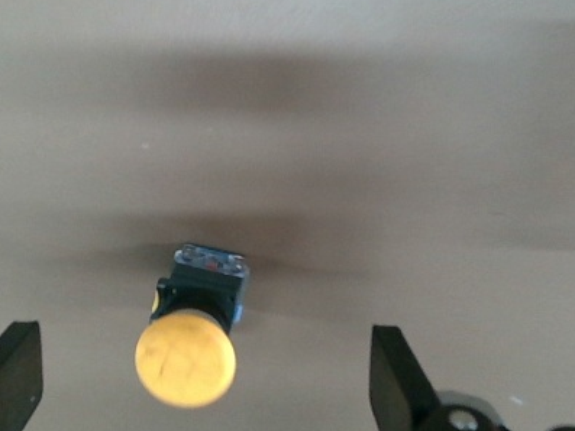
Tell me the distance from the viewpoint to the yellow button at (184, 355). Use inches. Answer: 8.3
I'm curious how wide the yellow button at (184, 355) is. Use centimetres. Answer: 3.8
